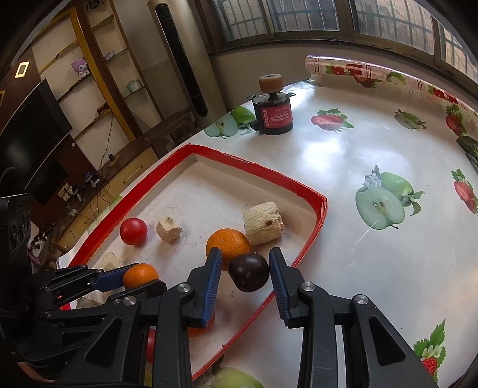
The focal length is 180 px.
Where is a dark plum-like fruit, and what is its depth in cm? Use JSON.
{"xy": [248, 270], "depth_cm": 10.6}
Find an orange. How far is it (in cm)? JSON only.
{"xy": [140, 274], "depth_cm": 13.4}
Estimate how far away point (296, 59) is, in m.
0.990
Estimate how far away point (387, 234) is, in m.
0.131
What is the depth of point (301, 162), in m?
0.214
